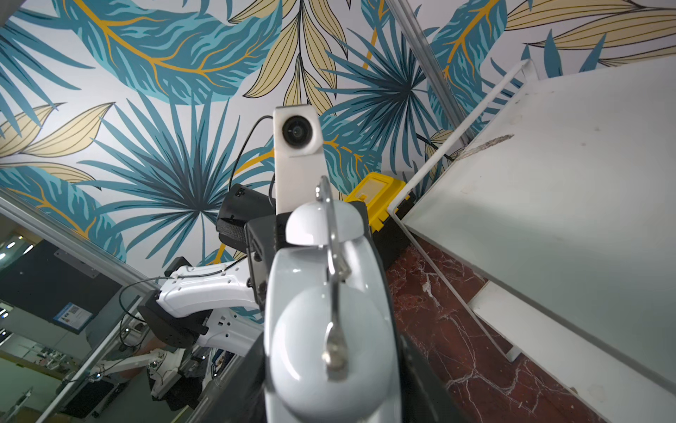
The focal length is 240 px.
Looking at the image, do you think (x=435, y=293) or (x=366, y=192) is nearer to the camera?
(x=435, y=293)

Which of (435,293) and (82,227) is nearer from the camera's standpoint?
(435,293)

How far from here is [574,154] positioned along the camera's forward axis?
0.169 m

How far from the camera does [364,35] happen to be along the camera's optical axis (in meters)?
0.663

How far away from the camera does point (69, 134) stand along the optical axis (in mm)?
529

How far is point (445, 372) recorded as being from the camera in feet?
1.424

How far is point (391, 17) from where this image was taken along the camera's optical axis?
67.2 centimetres

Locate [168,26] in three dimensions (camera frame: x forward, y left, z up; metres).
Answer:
(0.527, 0.364, 0.377)

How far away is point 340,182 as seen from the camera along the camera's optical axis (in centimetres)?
75.7

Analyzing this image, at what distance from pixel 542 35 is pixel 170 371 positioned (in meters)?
1.695

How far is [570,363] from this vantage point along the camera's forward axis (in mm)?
228

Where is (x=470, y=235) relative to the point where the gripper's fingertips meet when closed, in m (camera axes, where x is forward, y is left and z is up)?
(0.090, -0.108, 0.031)

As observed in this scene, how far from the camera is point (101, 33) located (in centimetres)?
49.9

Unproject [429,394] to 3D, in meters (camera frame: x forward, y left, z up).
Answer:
(0.065, -0.027, -0.048)

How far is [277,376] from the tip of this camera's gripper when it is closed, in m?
0.031

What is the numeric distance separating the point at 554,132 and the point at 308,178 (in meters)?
0.203

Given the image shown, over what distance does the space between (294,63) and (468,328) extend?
695 millimetres

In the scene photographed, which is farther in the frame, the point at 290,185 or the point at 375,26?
the point at 375,26

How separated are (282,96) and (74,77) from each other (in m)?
0.438

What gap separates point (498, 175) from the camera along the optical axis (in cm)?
20.4

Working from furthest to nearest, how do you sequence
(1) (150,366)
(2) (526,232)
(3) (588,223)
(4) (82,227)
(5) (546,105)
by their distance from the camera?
(1) (150,366) > (4) (82,227) > (5) (546,105) > (2) (526,232) > (3) (588,223)

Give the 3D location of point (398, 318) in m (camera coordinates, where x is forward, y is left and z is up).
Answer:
(0.566, -0.159, -0.244)

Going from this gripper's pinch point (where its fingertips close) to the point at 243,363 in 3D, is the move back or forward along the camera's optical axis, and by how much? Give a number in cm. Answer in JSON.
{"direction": "back", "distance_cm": 2.0}

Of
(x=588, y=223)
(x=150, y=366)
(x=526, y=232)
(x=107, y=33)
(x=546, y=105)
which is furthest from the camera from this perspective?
(x=150, y=366)

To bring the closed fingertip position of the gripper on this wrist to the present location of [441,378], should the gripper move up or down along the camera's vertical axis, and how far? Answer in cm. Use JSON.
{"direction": "down", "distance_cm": 23.8}

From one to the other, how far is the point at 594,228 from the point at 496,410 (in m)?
0.370

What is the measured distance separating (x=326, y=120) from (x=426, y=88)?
1.146ft
